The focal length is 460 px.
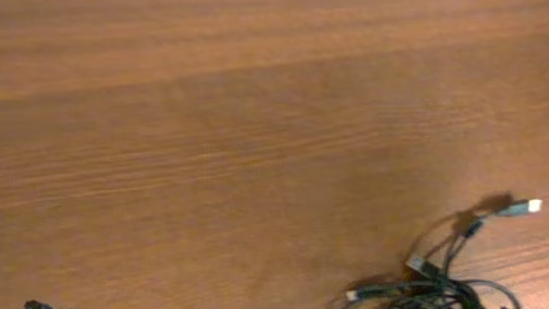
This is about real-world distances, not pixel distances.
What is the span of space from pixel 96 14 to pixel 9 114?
0.125 m

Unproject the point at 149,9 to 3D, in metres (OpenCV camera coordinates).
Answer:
(-0.124, -0.144, 0.467)

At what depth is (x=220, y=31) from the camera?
47.4cm

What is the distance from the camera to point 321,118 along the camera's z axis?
464mm

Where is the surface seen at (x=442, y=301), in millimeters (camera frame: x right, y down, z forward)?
(154, 135, 412)

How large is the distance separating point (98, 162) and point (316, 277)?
0.218 metres

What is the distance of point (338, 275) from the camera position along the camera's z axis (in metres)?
0.414

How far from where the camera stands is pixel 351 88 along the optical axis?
19.02 inches

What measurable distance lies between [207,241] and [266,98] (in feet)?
0.500

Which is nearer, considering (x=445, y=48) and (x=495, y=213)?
(x=495, y=213)

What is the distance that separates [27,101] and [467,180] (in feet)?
1.415

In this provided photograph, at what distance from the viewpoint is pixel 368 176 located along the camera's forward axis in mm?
453

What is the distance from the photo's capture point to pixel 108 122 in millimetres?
420

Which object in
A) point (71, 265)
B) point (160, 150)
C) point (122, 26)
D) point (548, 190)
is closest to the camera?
point (71, 265)

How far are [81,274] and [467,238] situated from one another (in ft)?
1.176

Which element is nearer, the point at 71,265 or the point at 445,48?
the point at 71,265

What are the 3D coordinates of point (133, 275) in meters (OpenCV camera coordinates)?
(-0.117, 0.101, 0.380)

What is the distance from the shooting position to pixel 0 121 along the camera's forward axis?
1.319 ft

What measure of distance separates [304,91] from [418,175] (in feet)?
0.471

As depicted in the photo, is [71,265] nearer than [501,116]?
Yes

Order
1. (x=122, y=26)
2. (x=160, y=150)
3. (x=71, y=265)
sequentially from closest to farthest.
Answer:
(x=71, y=265)
(x=160, y=150)
(x=122, y=26)

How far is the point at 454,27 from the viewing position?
0.541 metres

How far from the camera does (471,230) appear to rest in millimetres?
453
